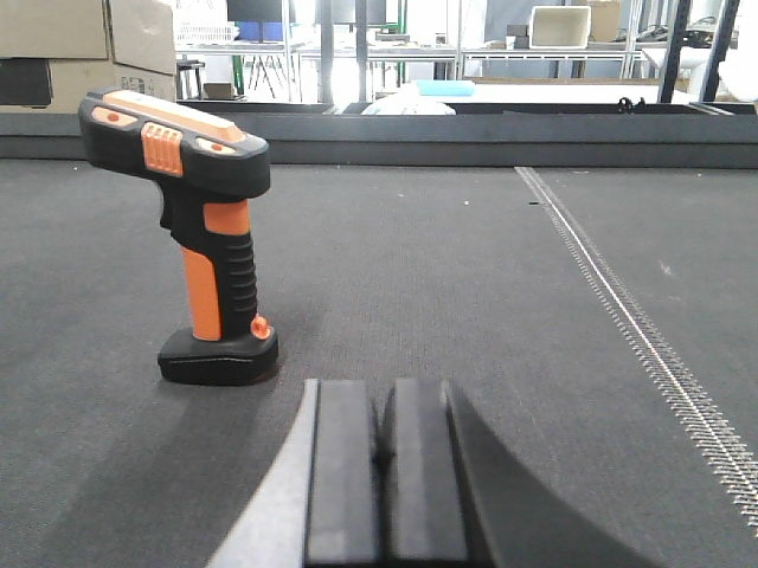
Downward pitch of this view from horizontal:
25°
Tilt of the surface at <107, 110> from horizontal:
34°
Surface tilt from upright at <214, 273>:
4°
